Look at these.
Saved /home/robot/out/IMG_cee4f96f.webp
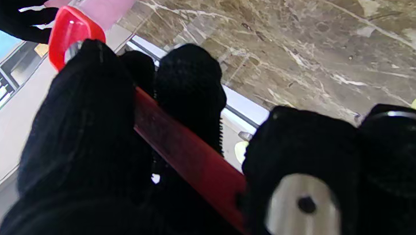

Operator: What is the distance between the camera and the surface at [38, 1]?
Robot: around 355 mm
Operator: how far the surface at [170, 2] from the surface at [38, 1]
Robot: around 164 mm
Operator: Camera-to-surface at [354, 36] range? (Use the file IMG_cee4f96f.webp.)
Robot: around 231 mm
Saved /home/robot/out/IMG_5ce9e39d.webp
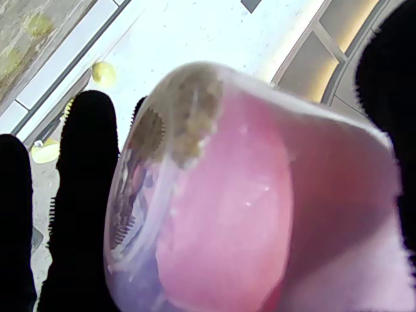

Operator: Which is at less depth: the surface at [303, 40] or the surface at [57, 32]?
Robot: the surface at [57, 32]
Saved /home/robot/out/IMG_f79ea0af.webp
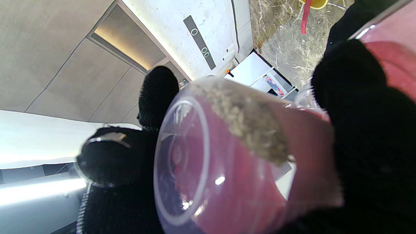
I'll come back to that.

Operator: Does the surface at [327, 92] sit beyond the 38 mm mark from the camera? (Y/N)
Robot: Y
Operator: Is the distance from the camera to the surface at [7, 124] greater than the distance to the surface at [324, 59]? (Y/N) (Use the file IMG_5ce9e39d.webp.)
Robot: N
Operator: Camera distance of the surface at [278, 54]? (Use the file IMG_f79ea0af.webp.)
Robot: around 1011 mm
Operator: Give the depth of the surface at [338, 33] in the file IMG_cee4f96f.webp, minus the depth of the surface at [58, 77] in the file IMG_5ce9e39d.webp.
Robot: -264 mm
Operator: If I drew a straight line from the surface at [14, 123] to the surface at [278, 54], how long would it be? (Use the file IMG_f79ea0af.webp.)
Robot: around 1282 mm
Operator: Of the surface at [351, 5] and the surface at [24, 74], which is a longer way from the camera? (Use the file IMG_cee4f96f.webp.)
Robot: the surface at [24, 74]
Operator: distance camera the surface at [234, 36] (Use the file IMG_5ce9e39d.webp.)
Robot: around 679 mm
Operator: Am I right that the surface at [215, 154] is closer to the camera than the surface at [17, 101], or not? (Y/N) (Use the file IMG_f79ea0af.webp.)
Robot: Y
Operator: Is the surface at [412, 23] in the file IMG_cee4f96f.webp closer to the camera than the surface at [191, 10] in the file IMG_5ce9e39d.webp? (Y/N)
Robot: Y
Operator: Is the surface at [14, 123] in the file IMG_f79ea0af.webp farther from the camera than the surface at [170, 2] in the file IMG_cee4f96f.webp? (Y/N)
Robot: Y
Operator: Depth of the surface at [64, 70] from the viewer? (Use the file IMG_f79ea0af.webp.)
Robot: around 682 mm
